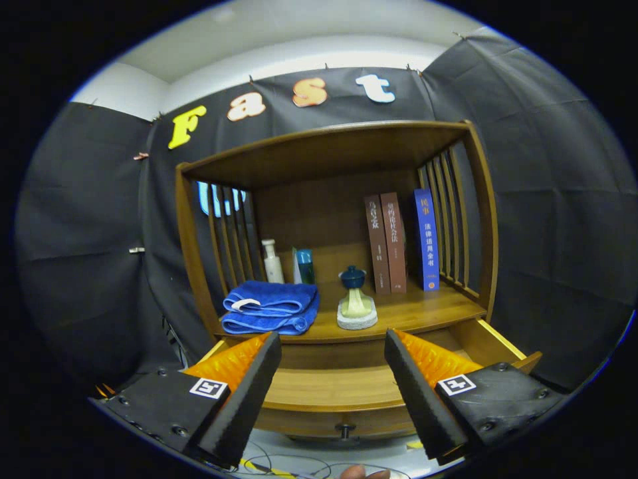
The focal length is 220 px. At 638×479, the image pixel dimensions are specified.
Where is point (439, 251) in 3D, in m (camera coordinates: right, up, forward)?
(0.313, -0.032, 0.506)

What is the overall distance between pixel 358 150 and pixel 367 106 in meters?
0.834

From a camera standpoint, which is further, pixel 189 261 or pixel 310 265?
pixel 310 265

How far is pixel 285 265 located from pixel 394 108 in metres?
1.066

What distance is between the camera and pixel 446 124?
262mm

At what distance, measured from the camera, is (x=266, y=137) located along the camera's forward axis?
98.6 cm

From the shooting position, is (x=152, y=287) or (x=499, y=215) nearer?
(x=499, y=215)

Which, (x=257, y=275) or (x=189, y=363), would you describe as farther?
(x=189, y=363)

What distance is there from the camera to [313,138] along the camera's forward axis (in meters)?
0.313

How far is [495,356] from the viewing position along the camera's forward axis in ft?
0.691

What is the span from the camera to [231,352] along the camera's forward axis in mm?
103

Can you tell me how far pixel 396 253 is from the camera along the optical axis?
480mm

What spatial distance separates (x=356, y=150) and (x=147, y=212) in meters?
1.290

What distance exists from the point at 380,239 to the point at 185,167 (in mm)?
456

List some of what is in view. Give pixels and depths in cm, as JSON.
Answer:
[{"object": "small teal box", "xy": [304, 266], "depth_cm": 55.4}, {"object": "folded blue towel", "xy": [270, 307], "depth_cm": 38.4}, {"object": "white bottle", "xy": [272, 261], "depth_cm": 56.5}, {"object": "countertop", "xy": [426, 309], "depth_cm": 36.5}]

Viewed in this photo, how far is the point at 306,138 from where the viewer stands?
30.6 centimetres

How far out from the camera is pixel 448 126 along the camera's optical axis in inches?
10.33

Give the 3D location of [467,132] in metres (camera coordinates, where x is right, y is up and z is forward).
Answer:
(0.253, 0.219, 0.269)
